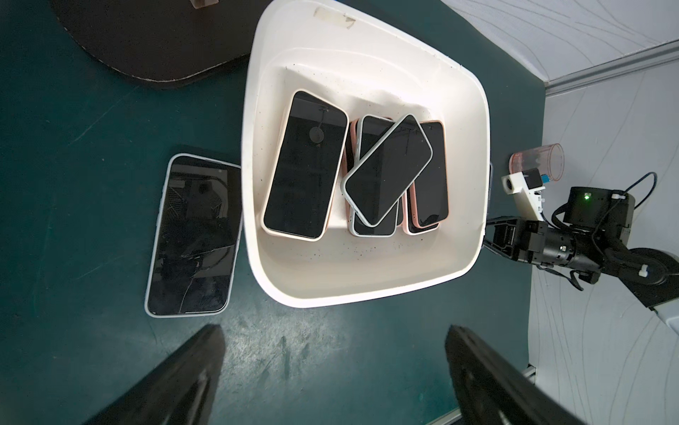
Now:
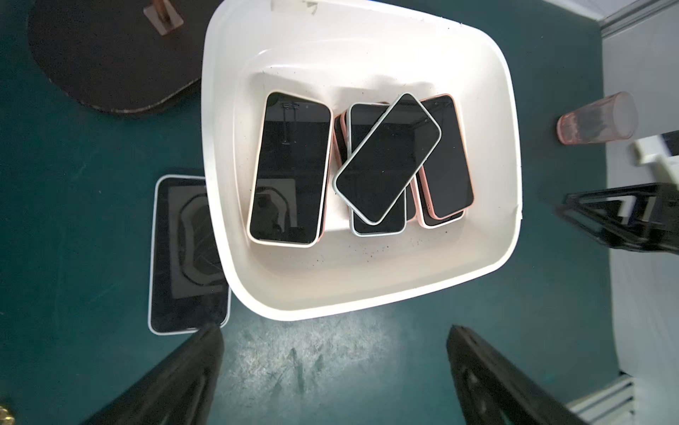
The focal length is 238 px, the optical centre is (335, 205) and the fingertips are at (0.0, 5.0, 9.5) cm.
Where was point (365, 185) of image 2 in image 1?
[368, 190]
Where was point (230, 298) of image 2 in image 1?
[231, 283]
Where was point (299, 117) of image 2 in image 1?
[319, 118]
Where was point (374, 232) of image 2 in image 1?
[369, 233]
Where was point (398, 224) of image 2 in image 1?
[389, 228]
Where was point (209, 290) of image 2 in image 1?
[213, 273]
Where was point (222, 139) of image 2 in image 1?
[252, 127]
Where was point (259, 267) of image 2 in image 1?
[265, 256]
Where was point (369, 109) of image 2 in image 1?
[377, 122]
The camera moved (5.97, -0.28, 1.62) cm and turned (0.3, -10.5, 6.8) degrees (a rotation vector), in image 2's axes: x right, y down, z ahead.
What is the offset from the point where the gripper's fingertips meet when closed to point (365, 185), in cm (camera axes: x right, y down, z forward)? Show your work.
Match in image 1: (368, 190)
Lens distortion: small
Corrected for the turn = (368, 190) rotated by (-0.3, 10.5, -6.8) degrees = (412, 184)
Shift in x = 412 - 365 = 47 px
Pixels from centre = 412 - 335 = 77 px
Depth = (focal length × move right - pixels from centre × move ahead) / shift = (238 × 5.97 - 77 × 1.62) / 47 = (1420.86 - 124.74) / 47 = 1296.12 / 47 = 27.6 cm
Right of the camera = (x - centre x) × depth / focal length = (365 - 335) × 27.6 / 238 = 3.5 cm
Down from the camera = (y - centre y) × depth / focal length = (185 - 205) × 27.6 / 238 = -2.3 cm
Offset = (right, down, depth) - fingertips = (3.5, -2.3, 27.6) - (0.0, 5.0, 9.5) = (3.5, -7.3, 18.1) cm
Is that point where the fingertips would close? no
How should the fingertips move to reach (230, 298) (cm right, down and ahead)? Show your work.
Match in image 1: (231, 283)
Lens distortion: small
Corrected for the turn = (231, 283) rotated by (-0.3, 10.5, -6.8) degrees = (289, 289)
Shift in x = 289 - 230 = 59 px
Pixels from centre = 289 - 335 = -46 px
Depth = (focal length × move right - pixels from centre × move ahead) / shift = (238 × 5.97 - (-46) × 1.62) / 59 = (1420.86 - (-74.52)) / 59 = 1495.38 / 59 = 25.3 cm
Right of the camera ≈ -11.2 cm
Down from the camera ≈ 9.2 cm
Offset = (right, down, depth) - fingertips = (-11.2, 9.2, 25.3) - (0.0, 5.0, 9.5) = (-11.2, 4.2, 15.8) cm
Is that point where the fingertips would close? no
